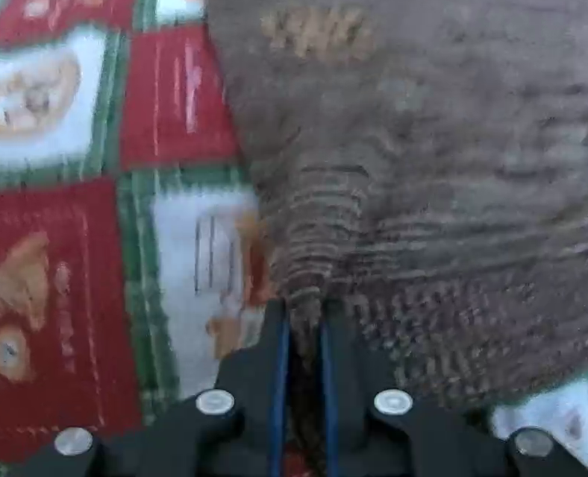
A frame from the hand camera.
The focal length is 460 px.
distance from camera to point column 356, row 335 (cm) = 10.6
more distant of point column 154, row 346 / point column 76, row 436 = point column 154, row 346
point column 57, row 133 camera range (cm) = 15.8
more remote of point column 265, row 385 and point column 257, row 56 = point column 257, row 56
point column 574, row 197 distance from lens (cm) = 16.3
